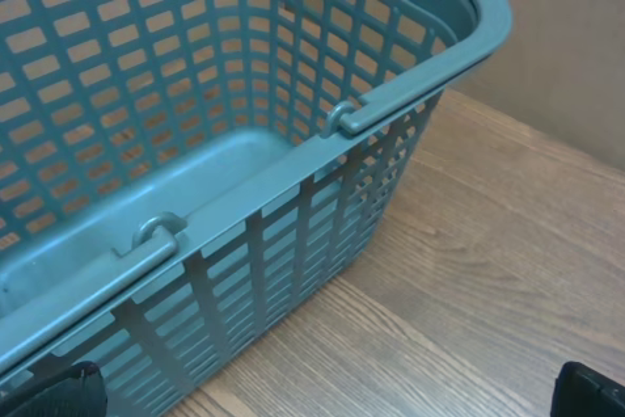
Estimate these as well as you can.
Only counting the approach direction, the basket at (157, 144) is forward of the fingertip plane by 38.7 centimeters.
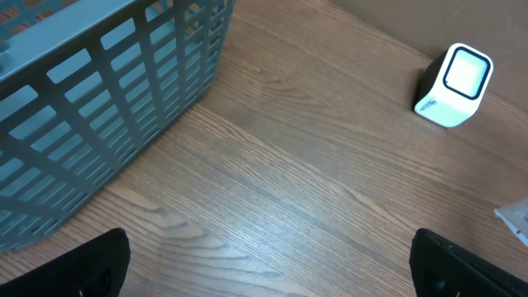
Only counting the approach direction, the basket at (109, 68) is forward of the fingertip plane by 12.1 centimeters.
